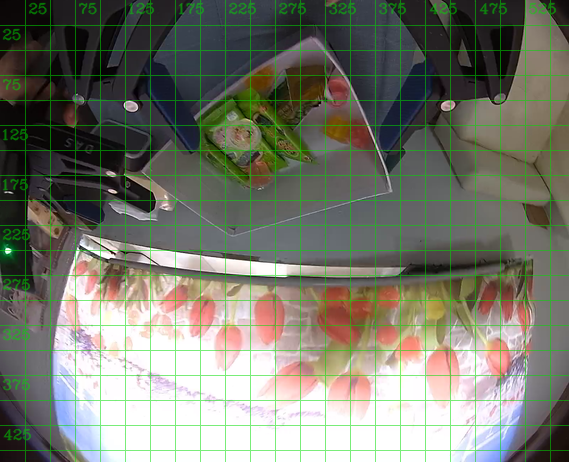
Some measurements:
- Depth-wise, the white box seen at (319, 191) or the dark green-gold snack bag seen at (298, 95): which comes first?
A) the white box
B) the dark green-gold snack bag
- B) the dark green-gold snack bag
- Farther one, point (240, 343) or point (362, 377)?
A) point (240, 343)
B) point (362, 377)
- A) point (240, 343)
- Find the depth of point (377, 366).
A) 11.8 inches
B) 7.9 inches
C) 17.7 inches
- A) 11.8 inches
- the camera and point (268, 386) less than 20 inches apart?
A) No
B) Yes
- B) Yes
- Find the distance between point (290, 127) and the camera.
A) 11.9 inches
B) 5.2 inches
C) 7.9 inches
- A) 11.9 inches
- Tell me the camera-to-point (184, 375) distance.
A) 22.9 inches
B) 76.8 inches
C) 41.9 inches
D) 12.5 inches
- D) 12.5 inches
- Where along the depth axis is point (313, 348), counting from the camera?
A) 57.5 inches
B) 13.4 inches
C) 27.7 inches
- B) 13.4 inches
